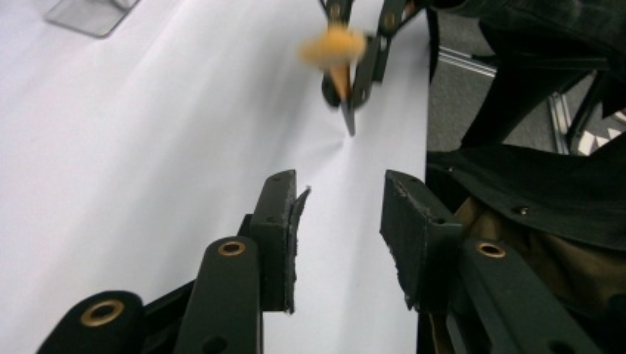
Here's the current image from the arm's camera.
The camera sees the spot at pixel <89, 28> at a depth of 11 inches.
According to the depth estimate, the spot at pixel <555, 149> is 43 inches from the camera.
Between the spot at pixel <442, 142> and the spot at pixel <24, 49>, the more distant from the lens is the spot at pixel <442, 142>.
